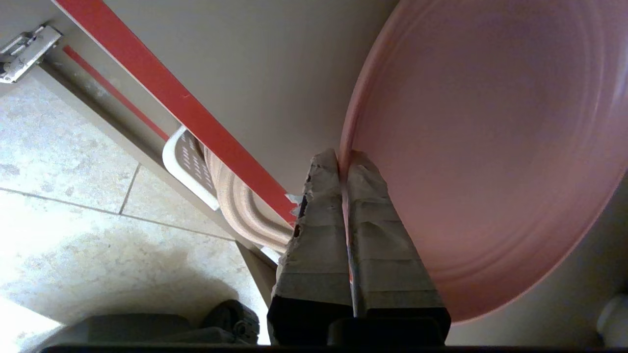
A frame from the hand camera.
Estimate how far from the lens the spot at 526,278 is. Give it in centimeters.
It's 19.5 cm away.
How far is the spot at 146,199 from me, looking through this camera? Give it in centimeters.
Approximately 56.8 cm.
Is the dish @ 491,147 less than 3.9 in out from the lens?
No.
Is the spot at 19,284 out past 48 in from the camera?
No.
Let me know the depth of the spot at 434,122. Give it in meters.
About 0.183 m.
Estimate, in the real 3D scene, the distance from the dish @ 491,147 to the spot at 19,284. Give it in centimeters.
I get 70.2 cm.
